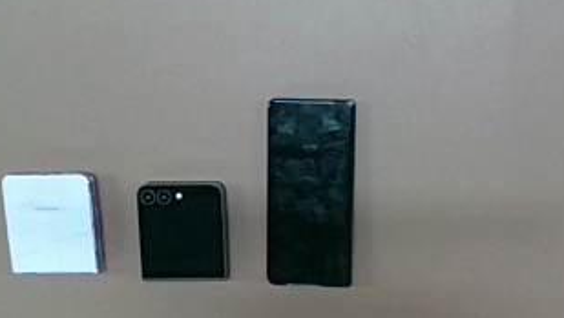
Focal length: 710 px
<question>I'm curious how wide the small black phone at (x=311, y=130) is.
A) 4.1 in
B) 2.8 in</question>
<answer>B) 2.8 in</answer>
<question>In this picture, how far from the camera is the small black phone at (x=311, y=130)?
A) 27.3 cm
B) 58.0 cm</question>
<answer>B) 58.0 cm</answer>
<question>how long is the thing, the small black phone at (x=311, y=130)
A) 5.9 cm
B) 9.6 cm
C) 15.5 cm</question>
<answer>C) 15.5 cm</answer>
